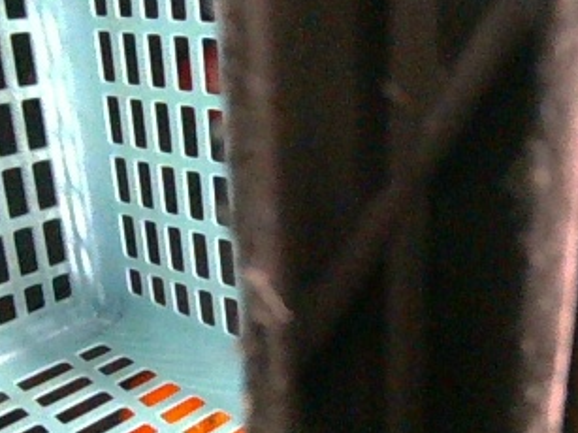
How far into the scene is the spot at pixel 44,304, counting from the camera?
a: 362 mm
b: 596 mm
a: 362 mm

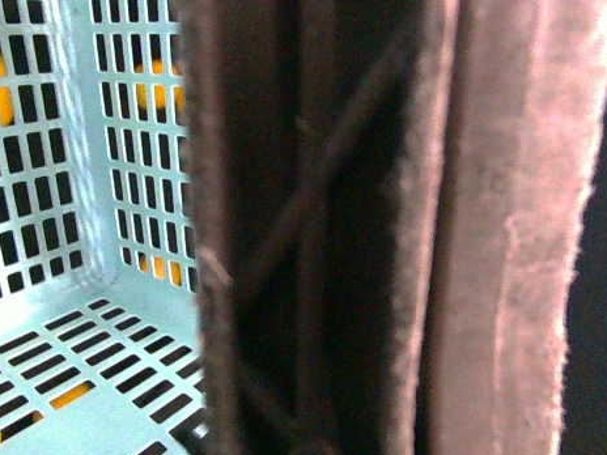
How far into the scene is the spot at pixel 46,266, counting from the camera?
a: 577 mm
b: 187 mm
c: 328 mm
d: 106 mm
c: 328 mm

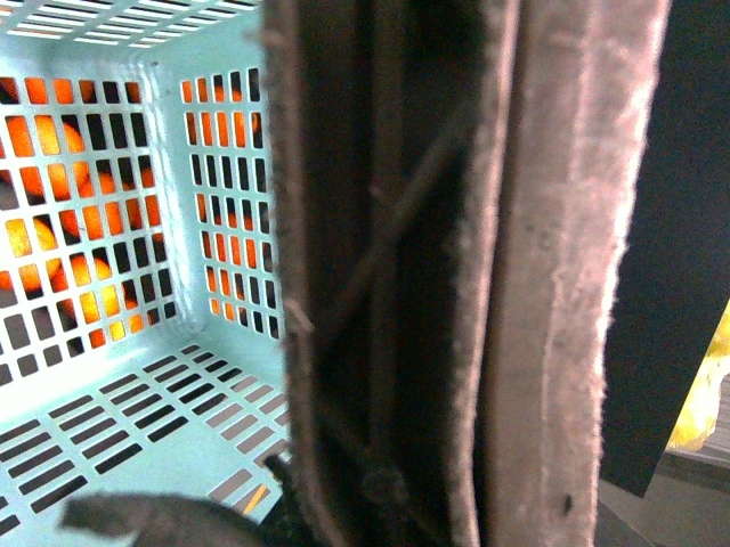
How far into the scene is the spot at pixel 96,466, counting from the camera?
a: 162 mm
b: 248 mm
c: 106 mm
b: 248 mm

